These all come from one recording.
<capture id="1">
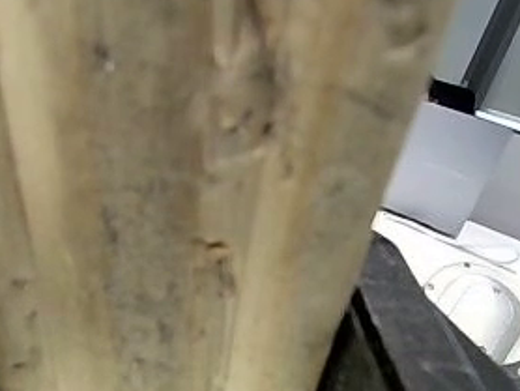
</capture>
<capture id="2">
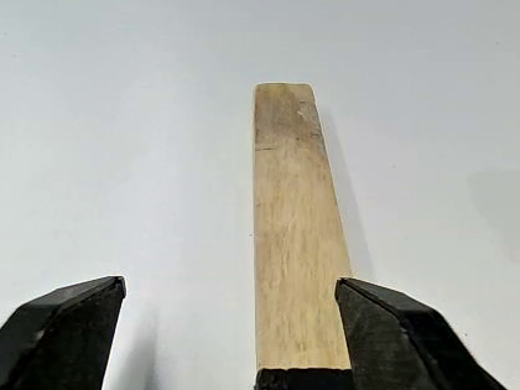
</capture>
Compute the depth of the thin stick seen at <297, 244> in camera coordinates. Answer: I'd estimate 11.2 cm.
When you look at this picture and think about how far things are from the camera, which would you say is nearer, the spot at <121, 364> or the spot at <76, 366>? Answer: Looks like the spot at <76, 366>.
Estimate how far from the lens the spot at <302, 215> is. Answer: Looks like 12.2 cm.
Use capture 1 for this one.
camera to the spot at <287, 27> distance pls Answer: Maybe 4.5 cm.
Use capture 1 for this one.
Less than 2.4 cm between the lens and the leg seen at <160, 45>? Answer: no
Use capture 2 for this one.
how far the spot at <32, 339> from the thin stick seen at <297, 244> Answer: ~7.4 cm
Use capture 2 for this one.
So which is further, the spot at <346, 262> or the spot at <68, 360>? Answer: the spot at <346, 262>
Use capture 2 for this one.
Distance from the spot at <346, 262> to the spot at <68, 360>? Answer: My estimate is 7.6 cm.
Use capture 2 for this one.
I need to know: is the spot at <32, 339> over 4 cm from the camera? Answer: yes
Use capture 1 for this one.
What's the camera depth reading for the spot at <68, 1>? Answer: It's roughly 4.0 cm from the lens.
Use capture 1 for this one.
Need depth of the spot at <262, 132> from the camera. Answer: The depth is 5.0 cm.
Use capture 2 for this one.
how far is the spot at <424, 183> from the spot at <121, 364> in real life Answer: About 12.4 cm, straight-line.
